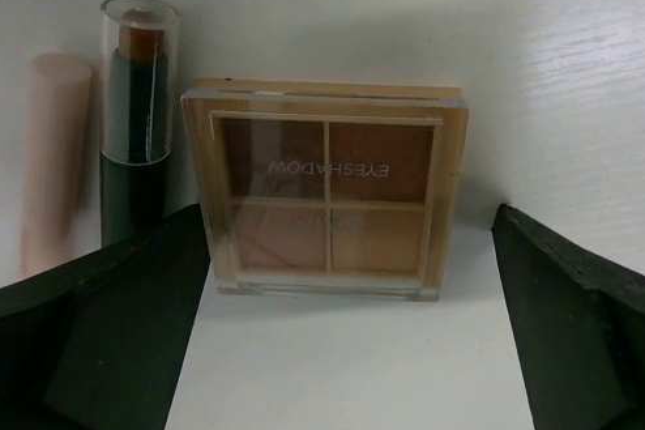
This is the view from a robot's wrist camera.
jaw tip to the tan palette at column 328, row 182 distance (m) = 0.02
